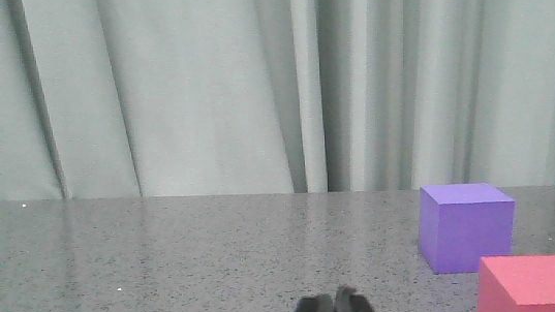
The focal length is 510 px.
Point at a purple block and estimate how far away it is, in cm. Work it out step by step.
Pixel: (467, 219)
Edge pixels: (420, 227), (512, 227)
Size in the image = 512 - 420 = 92 px
Real size ≈ 7.6 cm
Distance from the camera = focal length · real size / size in the image = 510 · 7.6 / 92 = 42.1 cm
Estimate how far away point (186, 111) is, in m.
0.631
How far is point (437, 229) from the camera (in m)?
0.401
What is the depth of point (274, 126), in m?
0.643
